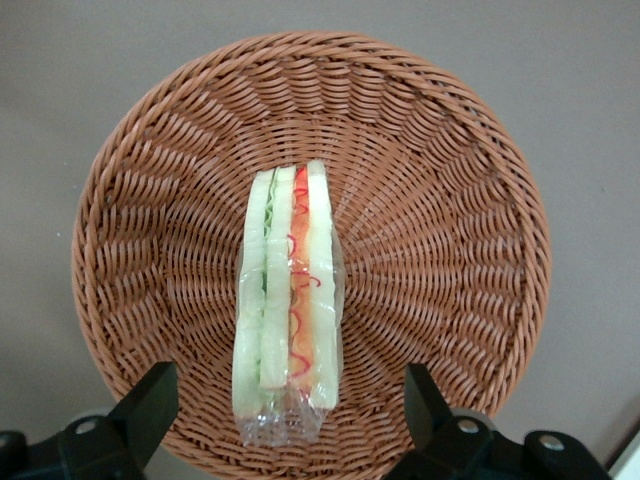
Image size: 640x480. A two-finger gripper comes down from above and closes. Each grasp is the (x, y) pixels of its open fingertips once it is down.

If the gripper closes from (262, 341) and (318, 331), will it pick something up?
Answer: No

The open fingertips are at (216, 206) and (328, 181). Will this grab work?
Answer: No

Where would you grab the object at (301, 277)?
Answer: [[203, 330], [376, 311]]

